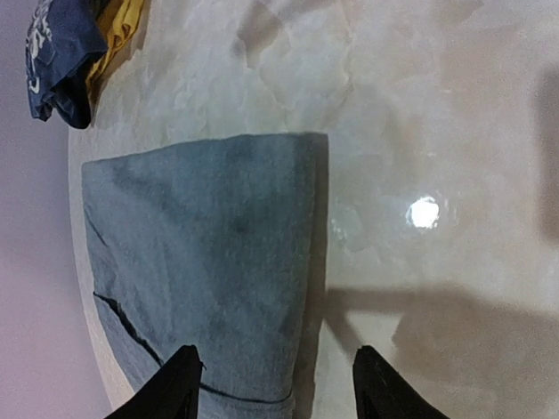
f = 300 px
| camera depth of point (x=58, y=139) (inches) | 19 |
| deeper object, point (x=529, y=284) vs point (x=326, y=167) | point (x=326, y=167) |
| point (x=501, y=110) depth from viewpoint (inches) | 3 |
